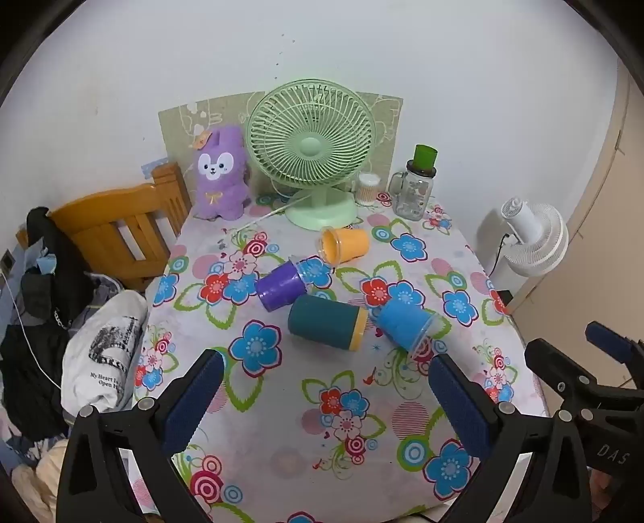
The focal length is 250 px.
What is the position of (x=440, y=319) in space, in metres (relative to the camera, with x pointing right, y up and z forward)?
(0.211, -0.071, 0.410)

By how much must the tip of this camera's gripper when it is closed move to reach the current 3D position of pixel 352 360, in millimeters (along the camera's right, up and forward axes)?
(43, -86, 231)

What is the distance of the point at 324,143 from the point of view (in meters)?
0.35

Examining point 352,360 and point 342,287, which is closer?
point 352,360

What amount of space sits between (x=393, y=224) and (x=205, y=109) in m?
0.54

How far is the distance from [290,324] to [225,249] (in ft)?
0.84

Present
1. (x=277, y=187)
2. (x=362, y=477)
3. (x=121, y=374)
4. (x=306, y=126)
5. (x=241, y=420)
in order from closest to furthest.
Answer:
(x=362, y=477), (x=241, y=420), (x=306, y=126), (x=121, y=374), (x=277, y=187)

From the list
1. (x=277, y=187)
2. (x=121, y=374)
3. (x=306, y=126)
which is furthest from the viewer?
(x=277, y=187)

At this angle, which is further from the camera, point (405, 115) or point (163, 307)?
point (405, 115)

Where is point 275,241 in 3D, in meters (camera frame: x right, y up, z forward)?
(-0.105, 0.083, 0.522)

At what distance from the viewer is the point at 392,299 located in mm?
372

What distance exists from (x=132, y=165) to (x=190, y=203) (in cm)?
22.5

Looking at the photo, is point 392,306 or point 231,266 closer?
point 392,306

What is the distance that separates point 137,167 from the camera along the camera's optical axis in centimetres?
49.1

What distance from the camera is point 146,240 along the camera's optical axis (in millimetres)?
640

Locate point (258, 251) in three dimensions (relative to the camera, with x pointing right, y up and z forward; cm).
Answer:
(-13.7, 6.0, 50.2)

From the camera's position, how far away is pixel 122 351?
424 mm

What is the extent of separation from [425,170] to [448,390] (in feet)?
1.76

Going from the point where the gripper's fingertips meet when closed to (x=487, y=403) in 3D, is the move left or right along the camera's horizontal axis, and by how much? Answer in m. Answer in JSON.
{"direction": "right", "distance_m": 0.059}

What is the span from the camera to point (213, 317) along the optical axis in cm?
39.7

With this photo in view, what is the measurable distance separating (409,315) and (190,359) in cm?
34.8

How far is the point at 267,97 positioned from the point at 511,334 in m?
0.62

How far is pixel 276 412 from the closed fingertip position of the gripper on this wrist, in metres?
0.24

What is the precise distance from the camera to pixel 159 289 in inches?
16.75

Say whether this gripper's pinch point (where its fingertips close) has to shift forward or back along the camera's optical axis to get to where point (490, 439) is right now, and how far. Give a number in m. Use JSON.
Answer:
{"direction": "back", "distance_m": 0.077}

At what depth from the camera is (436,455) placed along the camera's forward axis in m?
0.26

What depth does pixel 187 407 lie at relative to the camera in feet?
0.24
